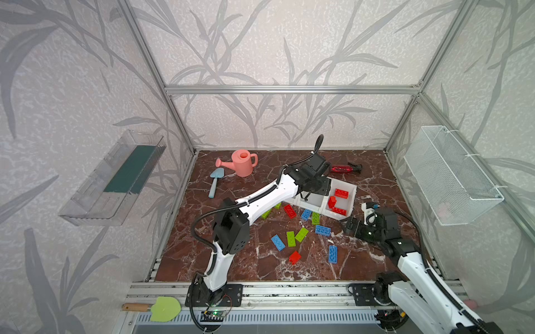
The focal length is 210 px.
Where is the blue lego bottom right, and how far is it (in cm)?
(333, 251), 83.6 cm
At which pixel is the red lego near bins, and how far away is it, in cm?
(288, 209), 95.7 cm
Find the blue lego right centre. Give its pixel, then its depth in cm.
(319, 230), 89.9 cm
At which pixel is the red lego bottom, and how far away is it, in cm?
(295, 256), 82.1 cm
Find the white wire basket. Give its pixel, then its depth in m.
(457, 188), 0.642 m
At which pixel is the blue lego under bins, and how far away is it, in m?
(305, 215), 0.942 m
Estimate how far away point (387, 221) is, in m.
0.636
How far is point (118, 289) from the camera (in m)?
0.718
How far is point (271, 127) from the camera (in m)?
1.162
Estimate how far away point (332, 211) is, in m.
0.934
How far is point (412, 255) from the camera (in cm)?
55.9
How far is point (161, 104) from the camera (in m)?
0.969
